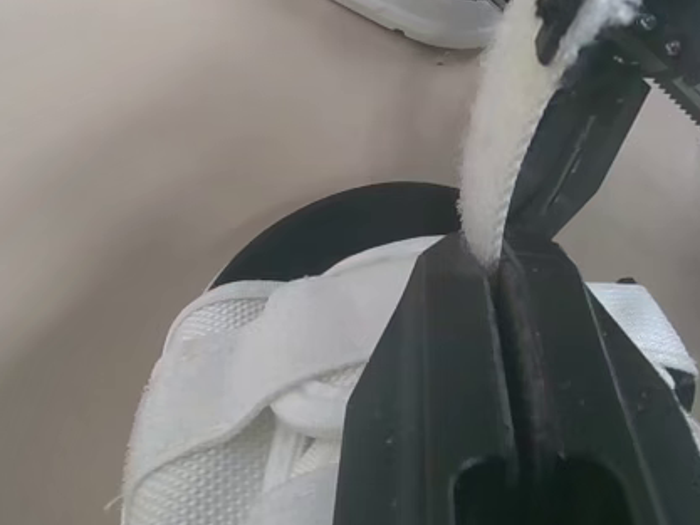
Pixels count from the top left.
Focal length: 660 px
[request] Which is closer to where the photo was taken from, the spot at <44, 202> or the spot at <519, 351>?
[A] the spot at <519, 351>
[B] the spot at <44, 202>
[reply] A
[request] Which is closer to where the photo was taken from, the spot at <534, 314> or the spot at <172, 51>?
[A] the spot at <172, 51>
[B] the spot at <534, 314>
[reply] B
[request] Which is closer to where the photo was taken from, the spot at <195, 218> or the spot at <272, 358>?
[A] the spot at <195, 218>
[B] the spot at <272, 358>
[reply] B
[request] Compute the depth of the spot at <355, 178> in camera coordinates.
[A] 37.9cm
[B] 21.6cm
[C] 12.3cm
[reply] B
